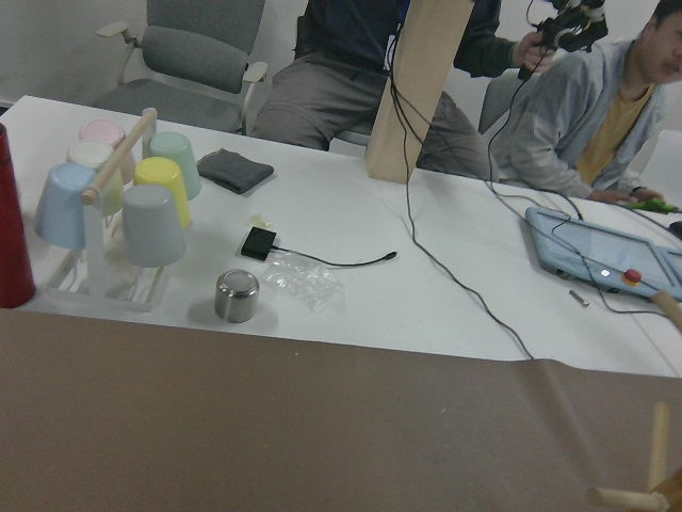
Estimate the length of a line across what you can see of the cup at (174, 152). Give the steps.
Physical size ≈ 9.4 cm
Edges: (158, 133), (200, 183)
Size in the image = sqrt((200 - 158)^2 + (183 - 133)^2) = 65 px
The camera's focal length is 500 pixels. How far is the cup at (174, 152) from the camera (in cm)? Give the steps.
Distance from the camera = focal length * physical size / size in the image = 500 * 9.4 / 65 = 72.3 cm
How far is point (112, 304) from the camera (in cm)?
64.4
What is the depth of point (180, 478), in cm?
39.7
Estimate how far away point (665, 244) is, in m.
1.203
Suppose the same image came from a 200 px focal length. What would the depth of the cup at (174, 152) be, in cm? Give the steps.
Distance from the camera = focal length * physical size / size in the image = 200 * 9.4 / 65 = 28.9 cm
